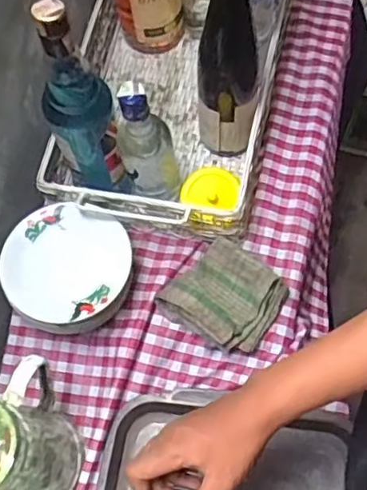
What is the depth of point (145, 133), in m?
0.67
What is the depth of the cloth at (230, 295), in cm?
72.1
